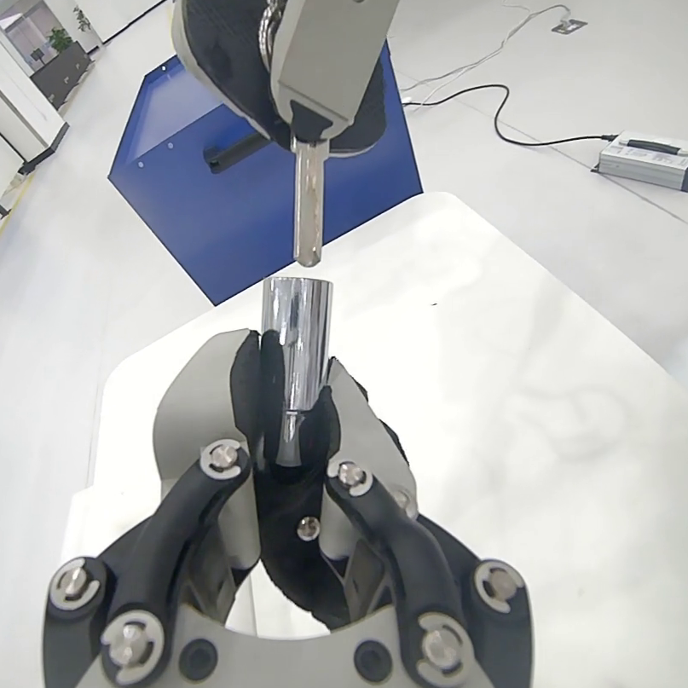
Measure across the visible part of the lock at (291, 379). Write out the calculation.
Physical size ≈ 5.0 cm
Edges: (286, 464), (298, 277)
Apparent size = √((298 - 286)² + (464 - 277)²) = 187 px
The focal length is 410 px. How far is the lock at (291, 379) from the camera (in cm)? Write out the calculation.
Distance from the camera = focal length × physical size / apparent size = 410 × 5.0 / 187 = 11.0 cm
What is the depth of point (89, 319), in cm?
217.1
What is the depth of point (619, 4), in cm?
175.2
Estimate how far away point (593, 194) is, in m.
1.233
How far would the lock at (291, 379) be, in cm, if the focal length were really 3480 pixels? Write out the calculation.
Distance from the camera = focal length × physical size / apparent size = 3480 × 5.0 / 187 = 93.0 cm
